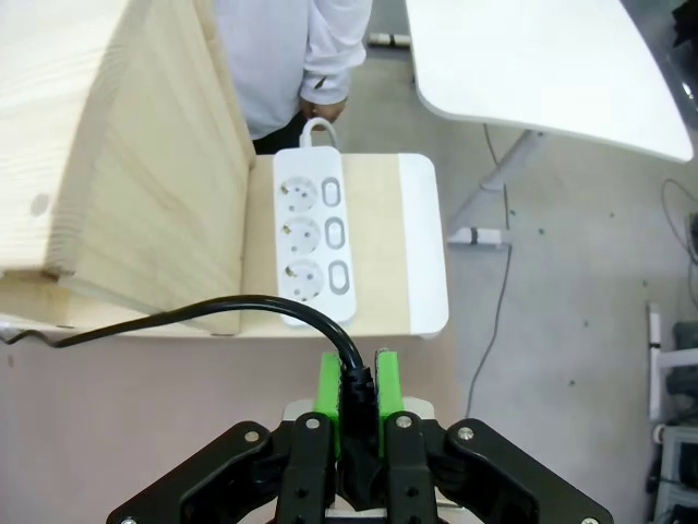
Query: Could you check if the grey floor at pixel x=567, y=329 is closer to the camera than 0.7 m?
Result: nope
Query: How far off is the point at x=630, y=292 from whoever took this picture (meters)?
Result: 1.40 m
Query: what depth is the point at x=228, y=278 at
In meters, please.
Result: 0.33 m
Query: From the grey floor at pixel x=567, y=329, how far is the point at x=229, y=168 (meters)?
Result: 1.42 m
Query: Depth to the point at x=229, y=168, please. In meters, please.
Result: 0.32 m
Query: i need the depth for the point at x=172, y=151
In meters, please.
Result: 0.20 m
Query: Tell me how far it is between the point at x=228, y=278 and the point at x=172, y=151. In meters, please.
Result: 0.15 m
